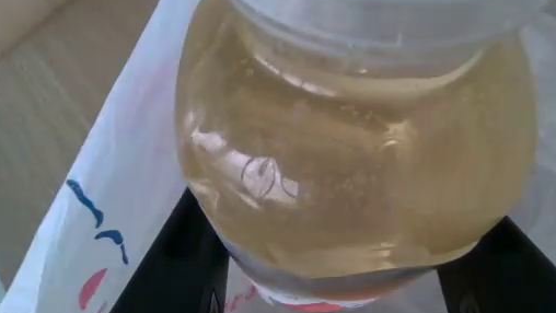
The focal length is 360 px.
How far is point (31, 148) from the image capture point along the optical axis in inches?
12.35

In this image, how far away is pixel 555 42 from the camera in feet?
0.81

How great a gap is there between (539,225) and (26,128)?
0.40 m

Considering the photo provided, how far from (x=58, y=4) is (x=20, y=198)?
0.22 meters

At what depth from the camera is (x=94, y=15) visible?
0.37 m

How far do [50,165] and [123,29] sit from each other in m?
0.15

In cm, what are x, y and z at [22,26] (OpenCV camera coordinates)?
(-28.0, -14.2, 40.5)

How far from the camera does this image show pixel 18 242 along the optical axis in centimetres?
27.6

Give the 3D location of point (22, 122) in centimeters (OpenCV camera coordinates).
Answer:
(-23.0, -3.1, 33.0)

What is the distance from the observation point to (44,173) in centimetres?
29.9

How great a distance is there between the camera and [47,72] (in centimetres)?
35.2

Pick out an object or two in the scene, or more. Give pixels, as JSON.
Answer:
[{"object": "bottle", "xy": [359, 157]}]

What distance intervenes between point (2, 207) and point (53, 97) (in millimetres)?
105

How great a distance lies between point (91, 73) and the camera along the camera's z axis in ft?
1.11

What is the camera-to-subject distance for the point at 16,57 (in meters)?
0.37
